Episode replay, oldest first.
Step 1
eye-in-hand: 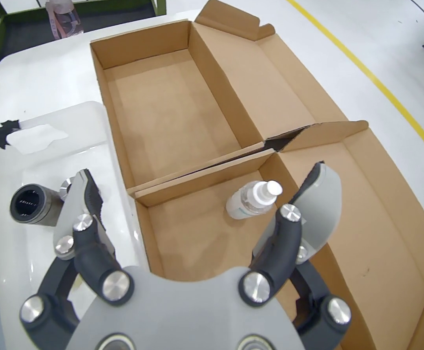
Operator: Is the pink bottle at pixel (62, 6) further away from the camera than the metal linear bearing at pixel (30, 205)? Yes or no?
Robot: Yes
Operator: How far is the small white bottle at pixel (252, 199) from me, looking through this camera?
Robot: Approximately 8.4 inches
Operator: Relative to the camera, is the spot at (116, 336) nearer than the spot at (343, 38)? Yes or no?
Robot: Yes
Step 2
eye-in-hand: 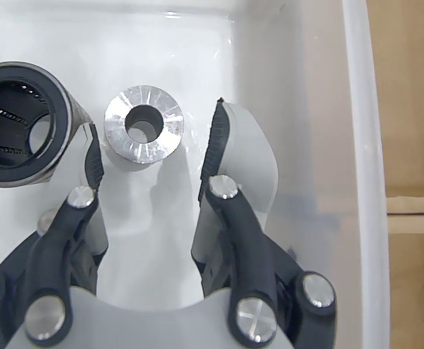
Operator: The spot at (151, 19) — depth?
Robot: Approximately 7.0 inches
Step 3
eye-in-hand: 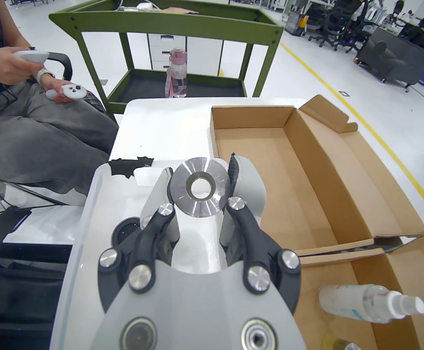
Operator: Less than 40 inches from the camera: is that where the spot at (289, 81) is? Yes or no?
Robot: No
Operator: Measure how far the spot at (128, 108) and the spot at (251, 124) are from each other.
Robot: Approximately 14.2 inches
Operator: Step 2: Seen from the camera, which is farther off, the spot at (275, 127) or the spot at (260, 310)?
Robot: The spot at (275, 127)
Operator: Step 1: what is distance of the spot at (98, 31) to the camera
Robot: Approximately 16.2 inches
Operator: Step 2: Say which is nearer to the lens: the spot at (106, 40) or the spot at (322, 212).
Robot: The spot at (322, 212)
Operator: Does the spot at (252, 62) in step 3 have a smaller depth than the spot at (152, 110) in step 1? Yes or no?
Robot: No
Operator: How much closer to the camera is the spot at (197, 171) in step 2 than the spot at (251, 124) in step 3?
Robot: 9.0 inches
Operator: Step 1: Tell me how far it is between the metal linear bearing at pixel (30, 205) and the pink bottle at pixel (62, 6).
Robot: Approximately 29.1 inches
